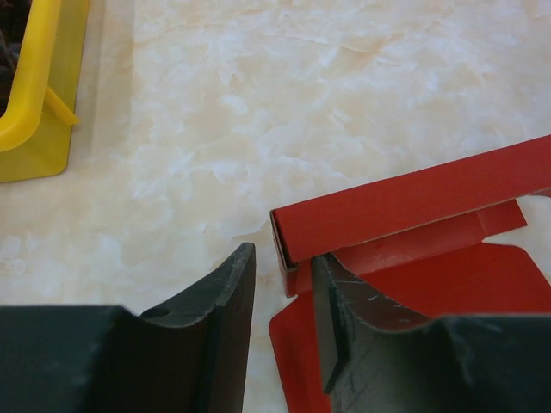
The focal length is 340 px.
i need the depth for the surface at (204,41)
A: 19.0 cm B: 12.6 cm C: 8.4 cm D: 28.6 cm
D: 28.6 cm
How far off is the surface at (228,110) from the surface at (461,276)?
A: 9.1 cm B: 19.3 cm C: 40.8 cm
B: 19.3 cm
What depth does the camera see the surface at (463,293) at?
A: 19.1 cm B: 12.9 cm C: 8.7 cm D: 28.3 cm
A: 19.1 cm
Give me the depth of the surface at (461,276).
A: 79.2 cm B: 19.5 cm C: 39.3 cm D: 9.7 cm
B: 19.5 cm
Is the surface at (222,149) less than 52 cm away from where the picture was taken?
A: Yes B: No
A: Yes
